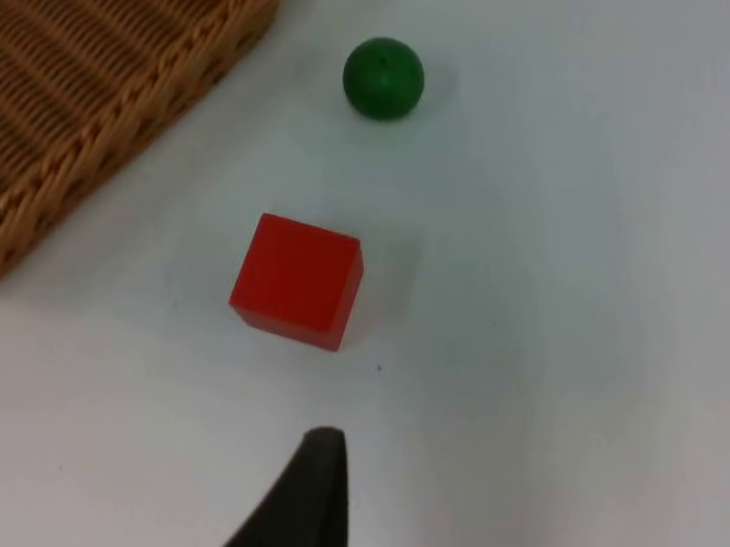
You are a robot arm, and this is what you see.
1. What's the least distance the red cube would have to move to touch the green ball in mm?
83 mm.
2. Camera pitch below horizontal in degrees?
71 degrees.
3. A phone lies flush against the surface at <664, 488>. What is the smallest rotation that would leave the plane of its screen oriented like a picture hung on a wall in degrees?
90 degrees.
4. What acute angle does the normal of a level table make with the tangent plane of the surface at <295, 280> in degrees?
89 degrees.
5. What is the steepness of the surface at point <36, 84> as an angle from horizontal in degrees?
1 degree.
